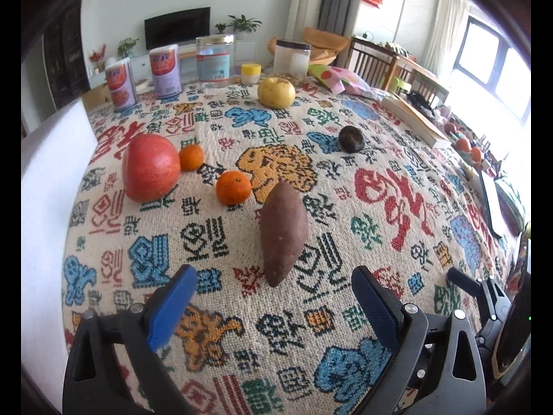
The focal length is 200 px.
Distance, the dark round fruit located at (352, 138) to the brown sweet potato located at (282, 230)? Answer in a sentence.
That's roughly 18.8 cm.
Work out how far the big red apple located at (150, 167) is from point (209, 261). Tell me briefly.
9.4 cm
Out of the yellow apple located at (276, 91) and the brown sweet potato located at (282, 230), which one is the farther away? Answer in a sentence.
The more distant is the yellow apple.
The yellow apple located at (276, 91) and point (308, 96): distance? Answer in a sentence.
That's roughly 12.8 cm.
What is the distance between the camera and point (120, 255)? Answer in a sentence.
It's roughly 14.0 cm from the lens.
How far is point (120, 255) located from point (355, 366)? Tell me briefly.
~22.5 cm
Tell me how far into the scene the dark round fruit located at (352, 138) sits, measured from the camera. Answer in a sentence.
That's 24.8 cm.
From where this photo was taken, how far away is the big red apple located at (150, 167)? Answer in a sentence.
The camera is 14.1 cm from the big red apple located at (150, 167).
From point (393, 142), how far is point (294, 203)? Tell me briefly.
About 28.7 cm apart.
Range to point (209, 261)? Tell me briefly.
Maybe 15.1 cm.
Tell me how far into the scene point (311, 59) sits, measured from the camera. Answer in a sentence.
Its depth is about 134.2 cm.
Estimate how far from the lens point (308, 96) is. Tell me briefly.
Approximately 37.1 cm.
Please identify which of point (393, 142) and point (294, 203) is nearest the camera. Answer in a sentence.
That's point (294, 203).
